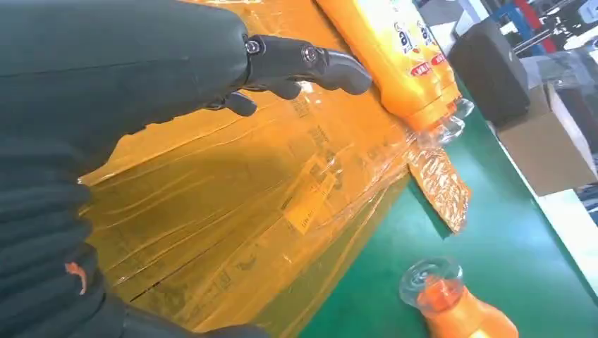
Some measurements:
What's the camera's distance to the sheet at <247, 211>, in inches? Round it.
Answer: 9 inches.
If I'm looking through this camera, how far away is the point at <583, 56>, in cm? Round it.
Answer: 89 centimeters.
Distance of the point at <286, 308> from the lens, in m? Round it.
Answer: 0.22 meters.
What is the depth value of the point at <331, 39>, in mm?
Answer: 397 millimeters.
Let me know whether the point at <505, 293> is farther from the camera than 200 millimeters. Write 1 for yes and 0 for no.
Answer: 1
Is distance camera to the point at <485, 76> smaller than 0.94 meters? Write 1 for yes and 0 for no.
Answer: 1
